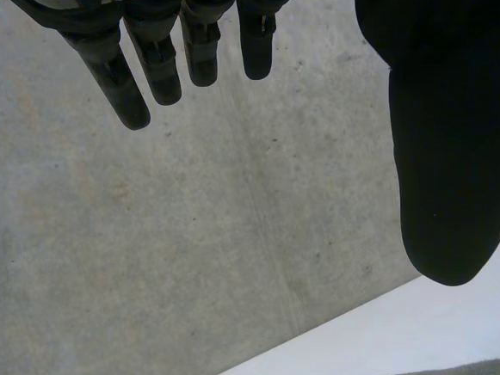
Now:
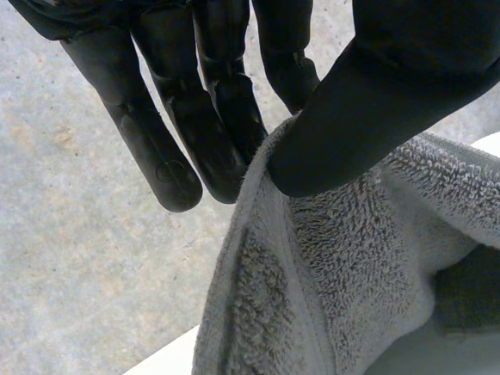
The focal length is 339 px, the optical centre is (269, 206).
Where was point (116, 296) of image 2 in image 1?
[137, 343]
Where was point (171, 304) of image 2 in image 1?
[184, 358]
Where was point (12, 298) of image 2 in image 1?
[45, 332]
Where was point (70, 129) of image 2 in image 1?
[127, 185]
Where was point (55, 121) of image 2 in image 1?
[116, 177]
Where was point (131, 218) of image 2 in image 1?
[164, 274]
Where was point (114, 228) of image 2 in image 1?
[147, 280]
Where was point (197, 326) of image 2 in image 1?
out of view
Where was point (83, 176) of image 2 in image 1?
[130, 229]
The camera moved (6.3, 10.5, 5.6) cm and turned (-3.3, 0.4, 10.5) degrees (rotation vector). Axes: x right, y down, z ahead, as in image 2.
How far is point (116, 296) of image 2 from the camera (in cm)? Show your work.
Same point in image 1: (137, 343)
Lens distortion: small
Without the rotation = (137, 343) rotated by (3.3, -0.4, -10.5) degrees = (162, 342)
Shift in x = 162 - 116 = 46 px
Pixels from centre = 162 - 269 = -107 px
Depth = (focal length · move right - pixels from centre · move ahead) / shift = (339 · 6.3 - (-107) · 5.6) / 46 = (2135.7 - (-599.2)) / 46 = 2734.9 / 46 = 59.5 cm
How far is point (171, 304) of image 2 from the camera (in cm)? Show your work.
Same point in image 1: (184, 358)
Lens distortion: small
Without the rotation = (184, 358) rotated by (3.3, -0.4, -10.5) degrees = (210, 348)
Shift in y = 348 - 304 = 44 px
Pixels from centre = 348 - 206 = 142 px
Depth = (focal length · move down - pixels from centre · move ahead) / shift = (339 · 10.5 - 142 · 5.6) / 44 = (3559.5 - 795.2) / 44 = 2764.3 / 44 = 62.8 cm
